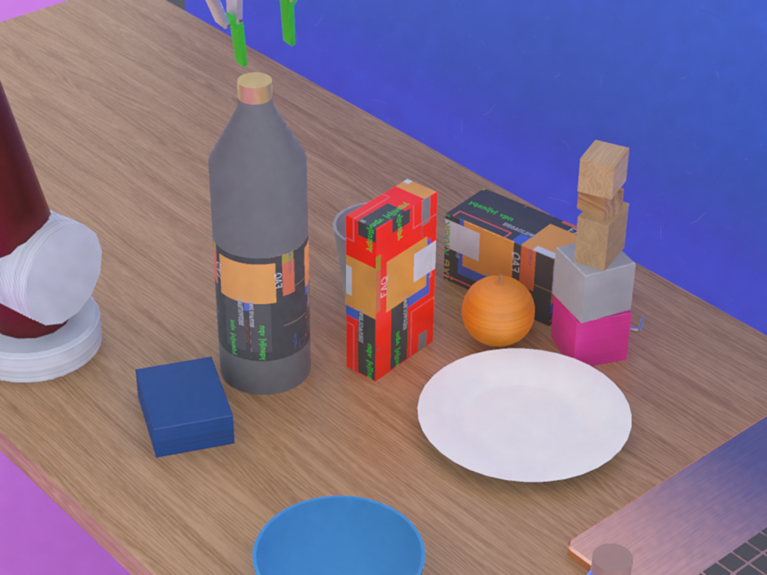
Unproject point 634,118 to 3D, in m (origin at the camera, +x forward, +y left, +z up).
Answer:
(1.858, -0.276, 0.186)

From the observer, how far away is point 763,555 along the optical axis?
4.616 ft

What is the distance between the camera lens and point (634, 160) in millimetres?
1882

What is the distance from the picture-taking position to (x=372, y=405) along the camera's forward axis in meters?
1.59

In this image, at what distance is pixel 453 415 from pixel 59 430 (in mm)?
364

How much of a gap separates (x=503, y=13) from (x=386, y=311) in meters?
0.52

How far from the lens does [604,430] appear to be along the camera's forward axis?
1544 mm

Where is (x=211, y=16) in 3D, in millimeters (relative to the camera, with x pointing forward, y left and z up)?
(2441, 249, 393)

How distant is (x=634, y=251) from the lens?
193.8 cm

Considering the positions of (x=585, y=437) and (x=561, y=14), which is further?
(x=561, y=14)

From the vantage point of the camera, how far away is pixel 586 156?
1.54m

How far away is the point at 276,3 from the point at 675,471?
1.05 meters

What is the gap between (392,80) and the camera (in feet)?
7.11

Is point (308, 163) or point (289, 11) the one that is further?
point (308, 163)

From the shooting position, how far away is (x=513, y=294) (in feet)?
5.36

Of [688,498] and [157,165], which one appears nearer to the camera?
[688,498]

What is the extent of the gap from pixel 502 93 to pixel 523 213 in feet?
1.09

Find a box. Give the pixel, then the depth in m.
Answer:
[390, 278], 1.570 m
